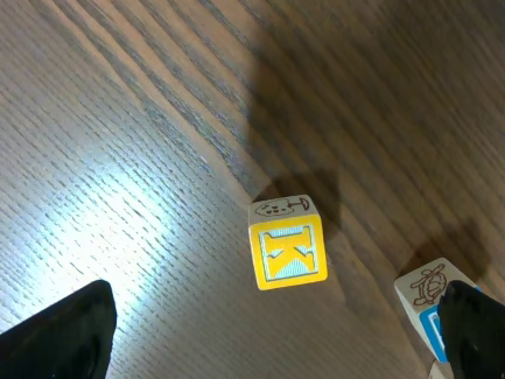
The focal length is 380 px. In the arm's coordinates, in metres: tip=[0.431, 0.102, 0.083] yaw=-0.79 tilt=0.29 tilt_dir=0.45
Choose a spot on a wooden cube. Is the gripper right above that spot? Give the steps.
Wooden cube: at (286, 231)
Where the gripper would land: (258, 226)
Offset right in the picture ≈ 0.011 m
Offset up in the picture ≈ -0.002 m
Picture right, in the arm's axes = (cos(yaw), sin(yaw)) = (cos(-0.79), sin(-0.79)) = (0.704, -0.710)
Picture up, in the arm's axes = (-sin(yaw), cos(yaw)) = (0.710, 0.704)
Move = offset right × picture right + offset up × picture up = 0.011 × (0.704, -0.710) + (-0.002) × (0.710, 0.704) = (0.006, -0.009) m
Target = tip + move = (0.431, 0.102) + (0.006, -0.009) = (0.437, 0.093) m
Distance to move = √(0.006² + (-0.009)²) = 0.011 m
Lined up (within 0.02 m)? 0.011 < 0.02, so yes
